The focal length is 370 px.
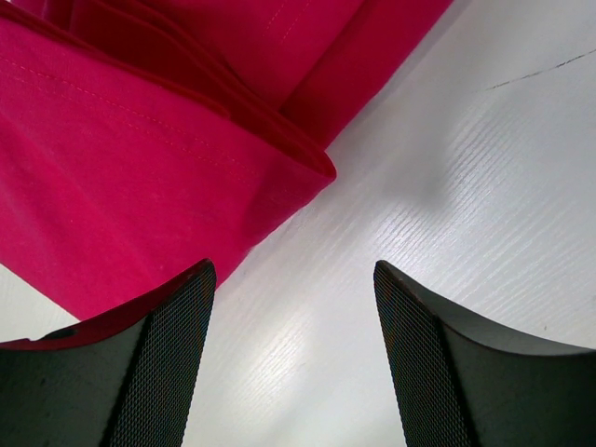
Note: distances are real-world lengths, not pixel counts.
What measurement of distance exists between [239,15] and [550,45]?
0.393 feet

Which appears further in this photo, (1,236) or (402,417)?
(1,236)

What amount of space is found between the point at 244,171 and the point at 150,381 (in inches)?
3.72

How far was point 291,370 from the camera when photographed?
245 mm

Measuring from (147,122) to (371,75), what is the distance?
0.311 feet

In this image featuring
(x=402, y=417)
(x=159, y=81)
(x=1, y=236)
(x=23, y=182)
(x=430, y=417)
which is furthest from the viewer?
(x=1, y=236)

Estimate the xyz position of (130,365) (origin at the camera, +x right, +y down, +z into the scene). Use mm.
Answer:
(-35, 30, 76)

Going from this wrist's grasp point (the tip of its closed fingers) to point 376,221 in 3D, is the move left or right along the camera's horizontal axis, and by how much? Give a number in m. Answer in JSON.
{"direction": "right", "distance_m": 0.042}

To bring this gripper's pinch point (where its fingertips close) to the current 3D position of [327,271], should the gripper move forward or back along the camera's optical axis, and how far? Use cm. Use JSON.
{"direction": "forward", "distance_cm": 5.5}

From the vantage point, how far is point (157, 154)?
0.161 meters

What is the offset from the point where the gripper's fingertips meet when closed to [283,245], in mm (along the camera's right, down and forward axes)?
(-6, -6, 55)

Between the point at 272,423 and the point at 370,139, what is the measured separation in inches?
8.86

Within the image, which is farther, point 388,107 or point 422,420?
point 388,107

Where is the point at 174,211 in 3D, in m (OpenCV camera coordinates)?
(-0.061, -0.006, 0.179)

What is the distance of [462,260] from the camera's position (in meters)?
0.181

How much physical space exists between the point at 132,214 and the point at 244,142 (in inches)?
3.04

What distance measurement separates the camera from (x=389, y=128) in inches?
6.45

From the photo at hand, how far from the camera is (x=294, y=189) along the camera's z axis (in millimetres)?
158

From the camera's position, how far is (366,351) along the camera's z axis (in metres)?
0.221

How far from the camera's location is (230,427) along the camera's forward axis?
0.960ft

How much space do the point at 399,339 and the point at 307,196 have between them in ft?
0.234

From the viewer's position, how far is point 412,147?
0.540ft

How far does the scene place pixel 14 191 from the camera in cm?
19.8

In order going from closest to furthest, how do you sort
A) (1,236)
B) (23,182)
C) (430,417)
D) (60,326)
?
(430,417), (23,182), (1,236), (60,326)

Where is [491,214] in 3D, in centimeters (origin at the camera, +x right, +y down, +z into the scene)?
(8.9, -0.4, 16.8)

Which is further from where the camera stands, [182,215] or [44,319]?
[44,319]

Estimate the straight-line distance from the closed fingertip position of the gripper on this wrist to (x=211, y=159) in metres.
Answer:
0.058
